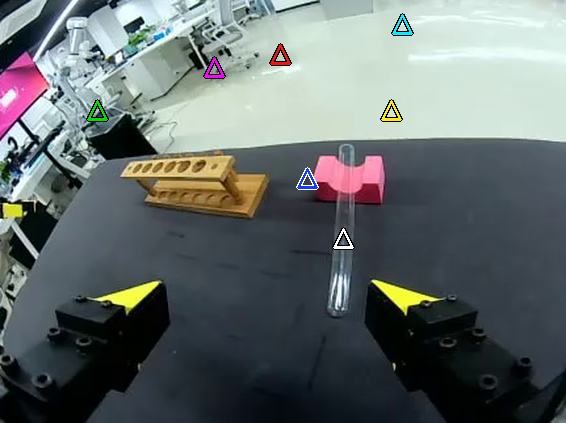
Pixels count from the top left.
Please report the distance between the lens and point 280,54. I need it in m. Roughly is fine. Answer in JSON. {"estimate_m": 2.8}
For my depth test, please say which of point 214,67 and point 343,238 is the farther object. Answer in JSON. {"estimate": "point 214,67"}
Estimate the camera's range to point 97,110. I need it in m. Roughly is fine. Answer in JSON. {"estimate_m": 2.5}
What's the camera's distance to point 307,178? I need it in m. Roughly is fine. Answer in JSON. {"estimate_m": 0.4}
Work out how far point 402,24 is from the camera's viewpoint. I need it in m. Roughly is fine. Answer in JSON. {"estimate_m": 2.4}
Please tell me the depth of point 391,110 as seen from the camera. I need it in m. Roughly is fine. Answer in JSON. {"estimate_m": 1.6}
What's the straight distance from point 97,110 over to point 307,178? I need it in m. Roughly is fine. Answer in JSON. {"estimate_m": 3.2}
